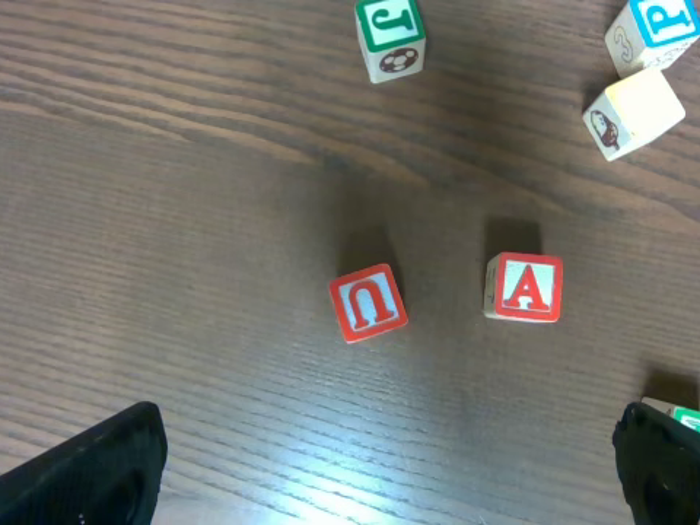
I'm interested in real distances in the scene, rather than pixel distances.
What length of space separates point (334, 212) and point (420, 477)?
0.470ft

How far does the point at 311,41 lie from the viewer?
0.270m

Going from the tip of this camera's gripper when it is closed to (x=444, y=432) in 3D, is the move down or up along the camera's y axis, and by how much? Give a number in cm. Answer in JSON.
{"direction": "down", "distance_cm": 5.2}

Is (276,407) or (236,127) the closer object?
(276,407)

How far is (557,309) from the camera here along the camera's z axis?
0.210 metres

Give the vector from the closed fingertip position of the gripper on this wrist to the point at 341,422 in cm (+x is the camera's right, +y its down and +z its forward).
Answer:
(-1.0, 4.7, 14.7)

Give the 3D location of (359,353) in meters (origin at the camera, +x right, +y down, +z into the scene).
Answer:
(0.005, 0.047, 0.245)

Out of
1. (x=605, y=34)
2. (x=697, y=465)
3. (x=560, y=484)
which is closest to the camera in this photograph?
(x=697, y=465)

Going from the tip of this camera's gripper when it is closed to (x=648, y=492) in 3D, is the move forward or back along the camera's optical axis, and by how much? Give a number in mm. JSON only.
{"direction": "back", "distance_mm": 17}

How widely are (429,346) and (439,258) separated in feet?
0.151

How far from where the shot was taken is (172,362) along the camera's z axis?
0.833 feet

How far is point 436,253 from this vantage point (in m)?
0.248

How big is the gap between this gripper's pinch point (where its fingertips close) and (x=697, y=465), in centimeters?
5.4

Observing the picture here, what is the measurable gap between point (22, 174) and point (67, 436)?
0.478ft

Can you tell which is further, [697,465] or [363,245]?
[363,245]

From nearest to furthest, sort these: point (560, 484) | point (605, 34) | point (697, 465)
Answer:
point (697, 465)
point (560, 484)
point (605, 34)

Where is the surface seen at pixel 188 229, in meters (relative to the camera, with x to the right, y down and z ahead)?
(-0.086, -0.018, 0.262)

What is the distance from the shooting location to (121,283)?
26.2 cm

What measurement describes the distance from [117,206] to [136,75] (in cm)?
7.7

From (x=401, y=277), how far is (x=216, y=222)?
10.4 centimetres

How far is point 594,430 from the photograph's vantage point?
0.751 ft

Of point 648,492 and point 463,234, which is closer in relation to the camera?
point 648,492

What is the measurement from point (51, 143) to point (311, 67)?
0.498 feet

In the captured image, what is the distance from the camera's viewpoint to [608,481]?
0.225m

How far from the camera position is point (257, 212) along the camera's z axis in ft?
0.854

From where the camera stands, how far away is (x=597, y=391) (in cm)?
23.1

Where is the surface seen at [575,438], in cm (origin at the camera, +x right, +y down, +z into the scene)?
(11.3, 8.9, 22.9)
